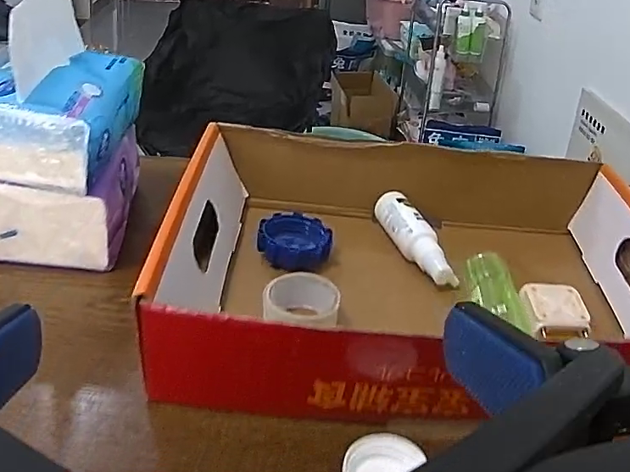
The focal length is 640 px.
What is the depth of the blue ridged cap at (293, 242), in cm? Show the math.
Actual size ≈ 5.3 cm
Edge pixels: (257, 242), (332, 242)
Size in pixels = 332 − 257 = 75 px
Depth = focal length × actual size ÷ size in pixels = 640 × 5.3 ÷ 75 = 45.2 cm
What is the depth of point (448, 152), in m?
0.478
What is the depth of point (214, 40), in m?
1.730
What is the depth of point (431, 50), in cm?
205.9
